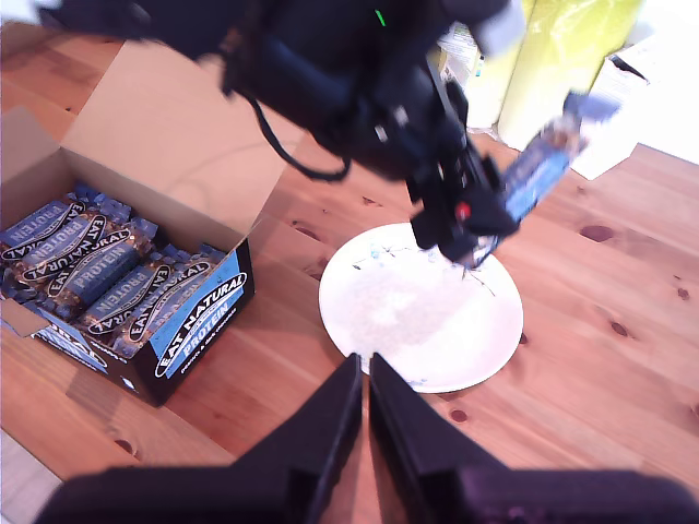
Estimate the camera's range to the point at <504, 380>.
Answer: 460 mm
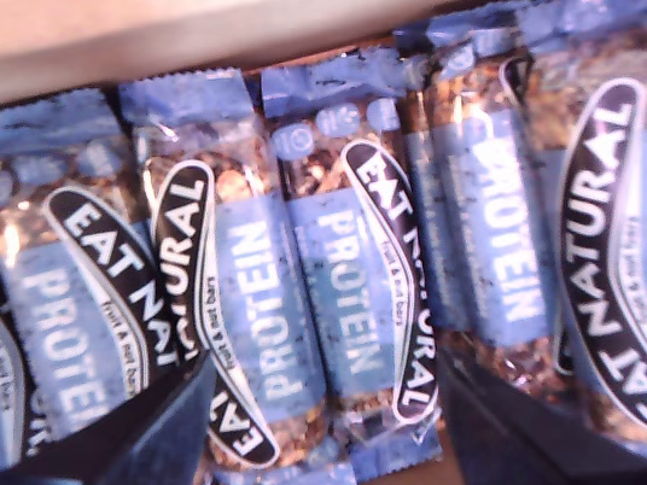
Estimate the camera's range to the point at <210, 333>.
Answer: 155 mm
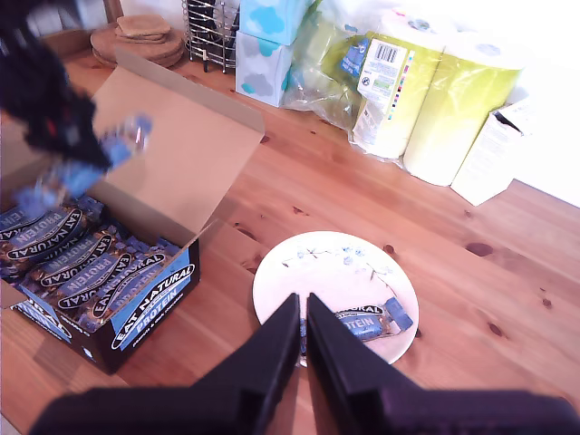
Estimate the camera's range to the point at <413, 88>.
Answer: 633 mm
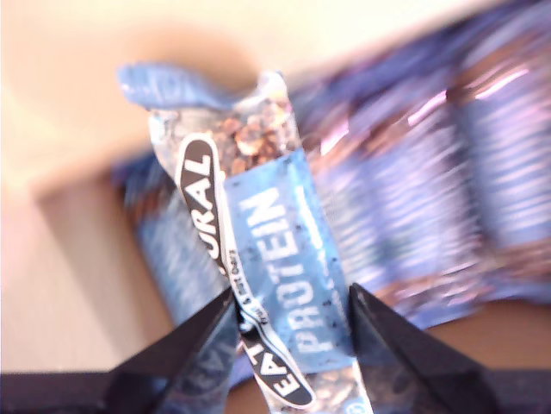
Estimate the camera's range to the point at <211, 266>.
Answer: 241 mm
